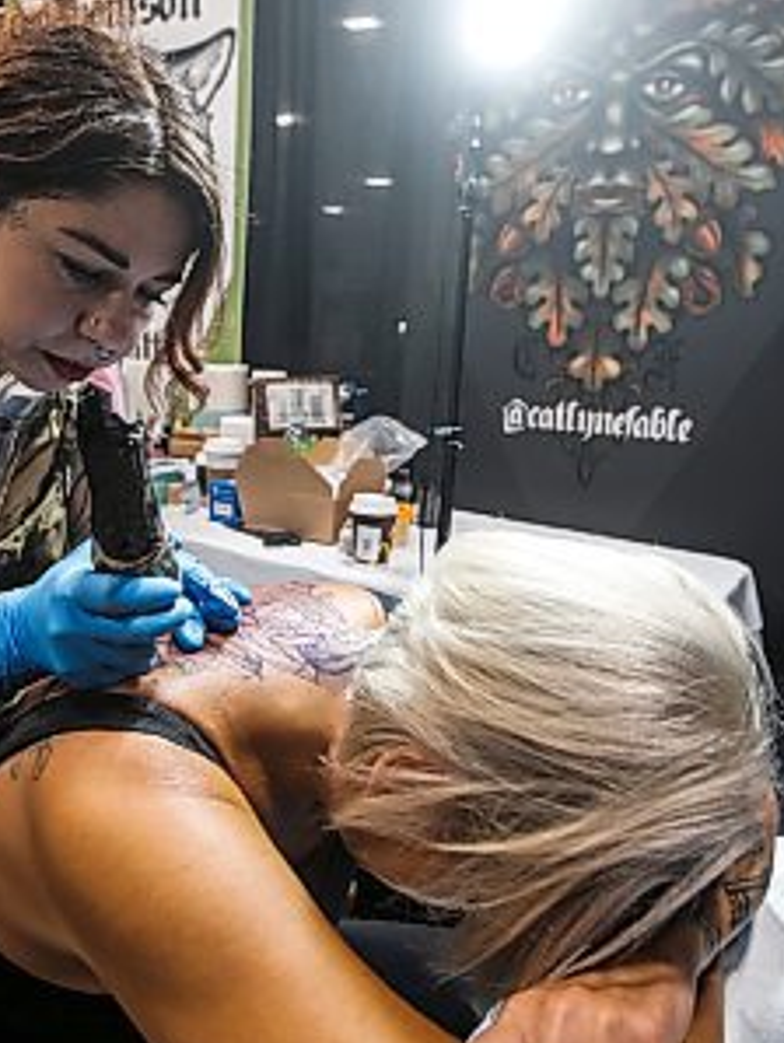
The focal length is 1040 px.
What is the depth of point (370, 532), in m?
1.96
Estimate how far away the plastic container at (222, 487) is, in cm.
230.7
